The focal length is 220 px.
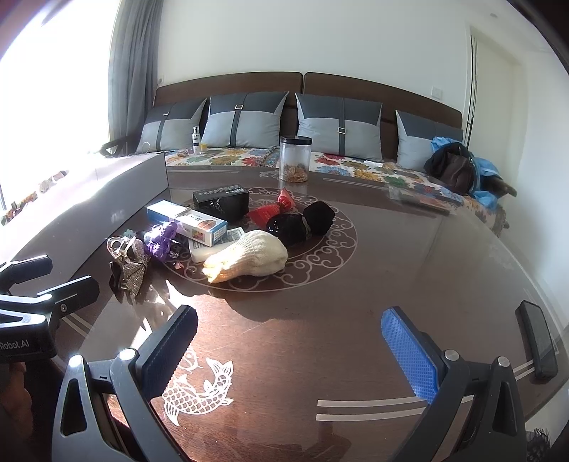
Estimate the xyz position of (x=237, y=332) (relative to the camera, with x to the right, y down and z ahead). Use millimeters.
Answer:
(-50, 89, 202)

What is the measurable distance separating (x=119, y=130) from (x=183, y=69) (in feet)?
2.496

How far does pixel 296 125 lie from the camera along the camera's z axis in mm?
1326

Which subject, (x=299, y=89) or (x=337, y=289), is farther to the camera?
(x=299, y=89)

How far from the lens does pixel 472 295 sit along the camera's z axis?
0.244 meters

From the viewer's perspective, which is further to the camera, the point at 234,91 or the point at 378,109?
the point at 234,91

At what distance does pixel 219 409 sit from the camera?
0.441 ft

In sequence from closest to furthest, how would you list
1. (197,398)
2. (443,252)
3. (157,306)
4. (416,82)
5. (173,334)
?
(173,334) < (197,398) < (157,306) < (443,252) < (416,82)

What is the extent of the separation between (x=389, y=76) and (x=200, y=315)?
5.982 ft

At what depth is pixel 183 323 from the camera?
92mm

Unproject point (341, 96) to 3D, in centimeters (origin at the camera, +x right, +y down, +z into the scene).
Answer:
(37.2, -101.7, 123.2)

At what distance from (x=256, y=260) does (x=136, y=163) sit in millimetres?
389

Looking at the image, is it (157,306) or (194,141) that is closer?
(157,306)

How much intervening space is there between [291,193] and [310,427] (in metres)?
0.458

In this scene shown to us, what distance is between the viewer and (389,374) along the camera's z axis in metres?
0.164

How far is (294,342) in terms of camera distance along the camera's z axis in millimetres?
197

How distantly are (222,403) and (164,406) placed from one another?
0.053m

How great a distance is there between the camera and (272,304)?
23.6 cm

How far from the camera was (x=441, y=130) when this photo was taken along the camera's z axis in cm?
110.9

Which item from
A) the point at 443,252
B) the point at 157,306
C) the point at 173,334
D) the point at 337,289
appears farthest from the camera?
the point at 443,252

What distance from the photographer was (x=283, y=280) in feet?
0.878

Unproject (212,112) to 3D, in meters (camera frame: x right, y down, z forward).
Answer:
(-0.531, -0.925, 1.277)

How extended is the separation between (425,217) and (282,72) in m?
1.436
